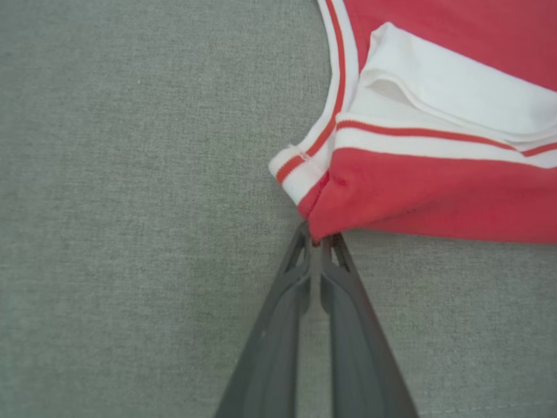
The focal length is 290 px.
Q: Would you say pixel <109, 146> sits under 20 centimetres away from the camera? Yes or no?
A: yes
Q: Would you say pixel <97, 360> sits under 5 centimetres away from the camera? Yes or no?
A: no
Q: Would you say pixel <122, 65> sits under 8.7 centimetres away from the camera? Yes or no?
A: no
